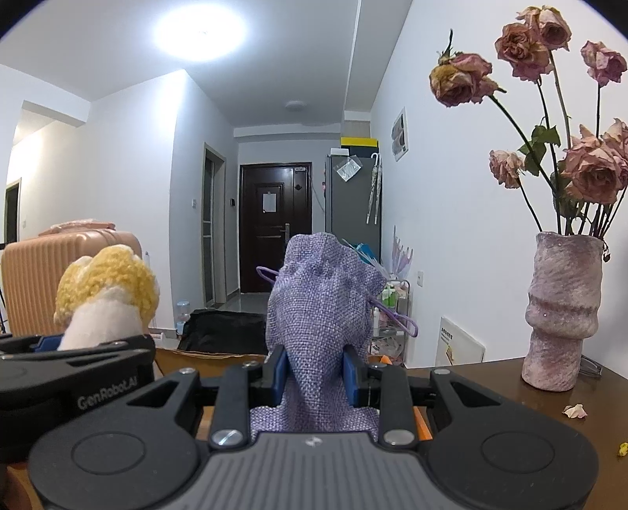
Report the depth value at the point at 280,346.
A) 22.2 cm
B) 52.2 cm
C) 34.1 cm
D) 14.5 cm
D) 14.5 cm
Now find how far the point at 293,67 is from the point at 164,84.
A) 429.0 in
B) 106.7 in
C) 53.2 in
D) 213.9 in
C) 53.2 in
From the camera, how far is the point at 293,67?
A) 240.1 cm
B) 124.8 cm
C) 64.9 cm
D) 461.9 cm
A) 240.1 cm
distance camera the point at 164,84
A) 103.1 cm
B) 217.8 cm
B) 217.8 cm
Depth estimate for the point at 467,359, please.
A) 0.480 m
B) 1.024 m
B) 1.024 m
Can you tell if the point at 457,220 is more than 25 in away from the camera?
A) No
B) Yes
B) Yes
